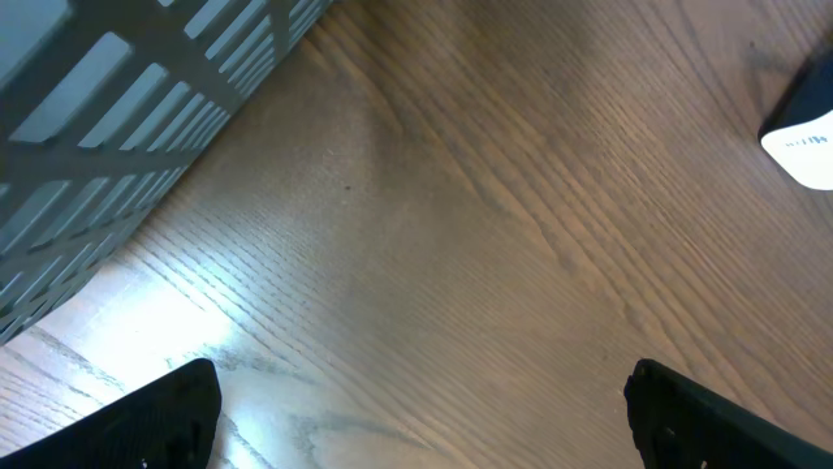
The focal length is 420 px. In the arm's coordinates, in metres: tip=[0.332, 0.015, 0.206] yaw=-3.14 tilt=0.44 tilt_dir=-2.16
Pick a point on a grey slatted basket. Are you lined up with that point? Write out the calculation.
Grey slatted basket: pixel (132, 73)
Spot straight below the gripper: (341, 253)
Gap right in the image ~ -0.068 m
Gap up in the image ~ 0.074 m
Image right, in the arm's axes = (cos(yaw), sin(yaw)) = (cos(-3.14), sin(-3.14)) = (-1.000, -0.002)
Image up, in the arm's axes = (-sin(yaw), cos(yaw)) = (0.002, -1.000)
Move = gap right * image right + gap up * image up = -0.068 * (-1.000, -0.002) + 0.074 * (0.002, -1.000) = (0.068, -0.074) m
New position = tip + move = (0.332, 0.015) + (0.068, -0.074) = (0.400, -0.059) m
Length of the move = sqrt(0.068**2 + (-0.074)**2) = 0.100 m
Lined up (within 0.02 m)? 0.100 >= 0.02, so no
